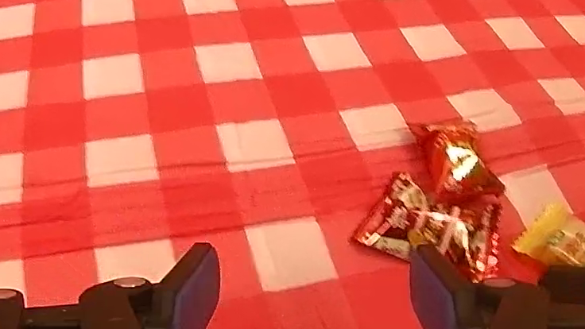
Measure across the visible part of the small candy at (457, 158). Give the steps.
Physical span ≈ 2.2 cm
Opposite edges: (427, 169), (479, 151)
Span in the image = sqrt((479 - 427)^2 + (169 - 151)^2) = 55 px
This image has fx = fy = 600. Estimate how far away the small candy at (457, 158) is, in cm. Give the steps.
Depth = focal length * physical span / span in the image = 600 * 2.2 / 55 = 24.0 cm
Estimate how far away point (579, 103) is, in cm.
28.7
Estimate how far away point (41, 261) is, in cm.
19.0
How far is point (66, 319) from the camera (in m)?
0.088
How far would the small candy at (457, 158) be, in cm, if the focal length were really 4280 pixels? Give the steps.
Depth = focal length * physical span / span in the image = 4280 * 2.2 / 55 = 171.2 cm
